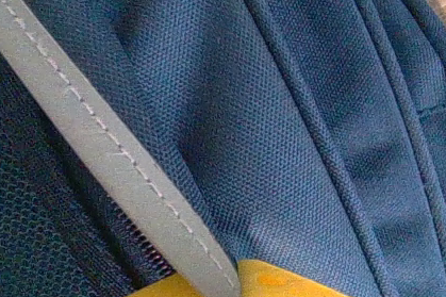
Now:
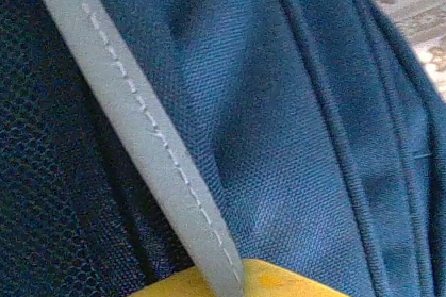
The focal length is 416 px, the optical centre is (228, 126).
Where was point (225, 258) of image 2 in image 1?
moved
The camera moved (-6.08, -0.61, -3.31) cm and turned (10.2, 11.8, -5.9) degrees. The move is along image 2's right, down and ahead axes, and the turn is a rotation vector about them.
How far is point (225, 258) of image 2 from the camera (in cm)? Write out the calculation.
In image 1: it moved, so can't triangulate
Depth ≈ 7.3 cm
